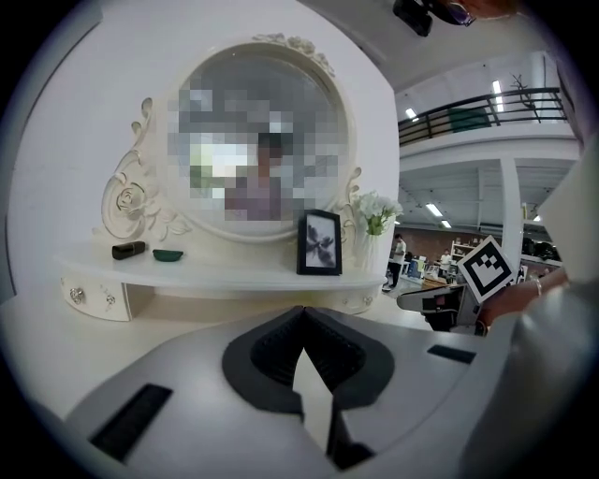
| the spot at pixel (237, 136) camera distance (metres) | 0.276 |
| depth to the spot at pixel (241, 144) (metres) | 0.283 |
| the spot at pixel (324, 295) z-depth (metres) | 0.323 |
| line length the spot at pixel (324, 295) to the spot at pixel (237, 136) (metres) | 0.435 |
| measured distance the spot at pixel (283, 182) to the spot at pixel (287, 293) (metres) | 0.279 |
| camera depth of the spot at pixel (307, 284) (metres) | 0.241 |
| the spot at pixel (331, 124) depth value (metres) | 0.375 |
